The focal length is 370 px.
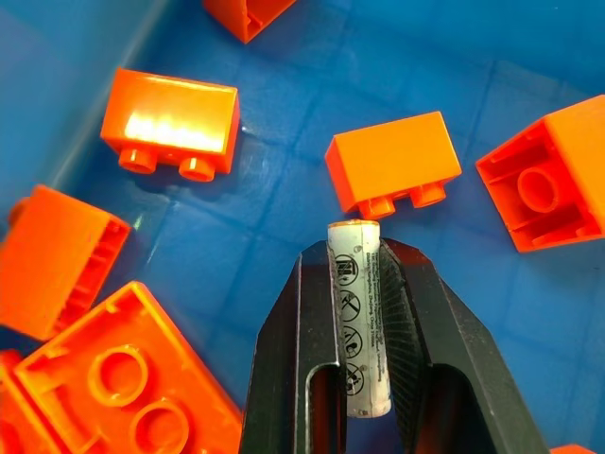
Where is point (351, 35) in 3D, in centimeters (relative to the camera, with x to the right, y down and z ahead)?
(1.8, -6.5, 12.7)

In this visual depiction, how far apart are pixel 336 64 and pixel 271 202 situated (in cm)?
5.2

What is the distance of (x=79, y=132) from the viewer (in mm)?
105

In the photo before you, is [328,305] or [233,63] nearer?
[328,305]

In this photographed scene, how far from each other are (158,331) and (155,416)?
2.0 cm

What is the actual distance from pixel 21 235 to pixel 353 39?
0.11 metres

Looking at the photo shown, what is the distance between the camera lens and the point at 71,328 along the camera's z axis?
0.09 metres

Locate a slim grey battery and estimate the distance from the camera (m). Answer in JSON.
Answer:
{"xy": [359, 325], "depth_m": 0.091}

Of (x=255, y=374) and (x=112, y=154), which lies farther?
(x=112, y=154)

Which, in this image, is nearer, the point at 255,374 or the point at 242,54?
the point at 255,374

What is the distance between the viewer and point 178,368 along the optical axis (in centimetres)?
9.1

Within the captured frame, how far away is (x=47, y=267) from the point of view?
0.279 ft

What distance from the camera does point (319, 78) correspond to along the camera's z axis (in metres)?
0.12

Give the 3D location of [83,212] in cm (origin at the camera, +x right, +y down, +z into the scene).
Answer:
(-5.1, -0.3, 8.8)

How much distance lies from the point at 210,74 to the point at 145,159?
1.50 inches

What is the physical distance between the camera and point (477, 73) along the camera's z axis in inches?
5.06

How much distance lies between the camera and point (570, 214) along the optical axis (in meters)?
0.10

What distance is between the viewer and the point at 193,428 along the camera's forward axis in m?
0.09
